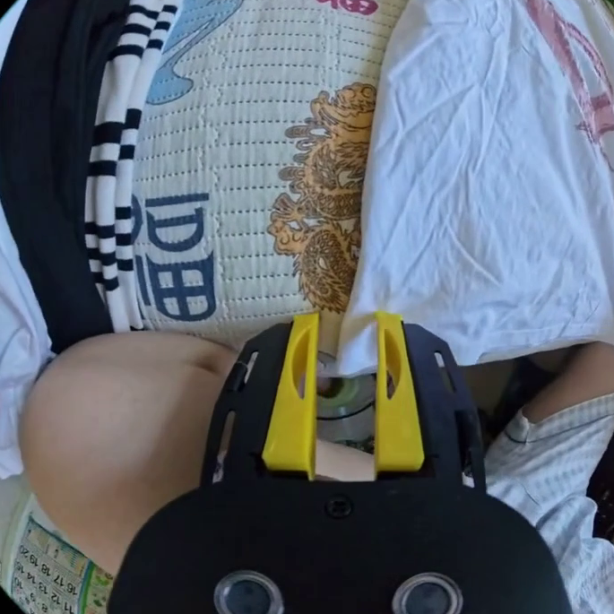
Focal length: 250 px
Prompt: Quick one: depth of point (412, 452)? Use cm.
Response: 5.8 cm.

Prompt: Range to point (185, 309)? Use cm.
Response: 17.9 cm.

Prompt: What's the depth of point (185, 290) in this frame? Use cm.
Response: 17.4 cm.

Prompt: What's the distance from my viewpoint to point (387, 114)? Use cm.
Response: 13.8 cm.

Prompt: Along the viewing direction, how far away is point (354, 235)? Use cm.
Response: 17.4 cm.

